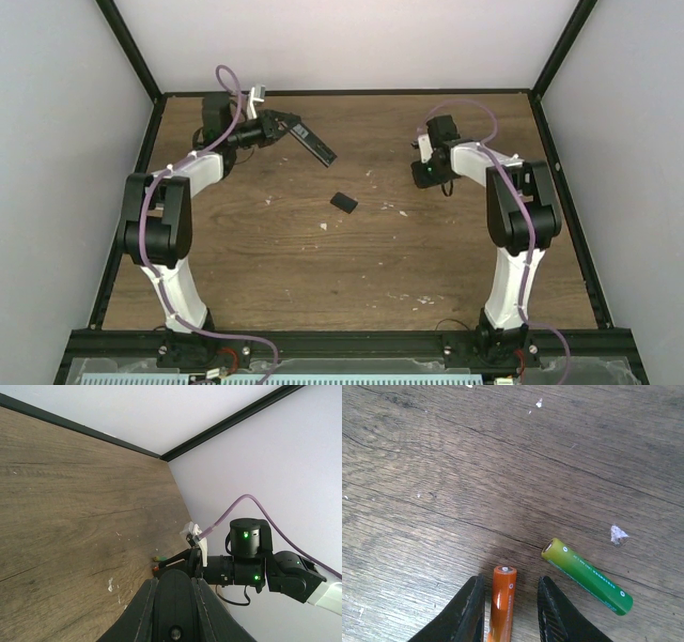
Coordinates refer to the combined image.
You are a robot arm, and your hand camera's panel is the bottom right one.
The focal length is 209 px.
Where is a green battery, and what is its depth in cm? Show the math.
Pixel: (588, 576)
Endpoints: (547, 545), (630, 609)
Apparent span = sqrt((630 - 547)^2 + (609 - 545)^2) = 105 px
True span: about 4.3 cm
Depth = focal length * true span / apparent span = 209 * 4.3 / 105 = 8.6 cm
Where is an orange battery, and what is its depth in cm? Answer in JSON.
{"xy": [502, 601], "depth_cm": 9.0}
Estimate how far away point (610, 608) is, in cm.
8.8
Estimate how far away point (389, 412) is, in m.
0.097
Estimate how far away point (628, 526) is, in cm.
9.3
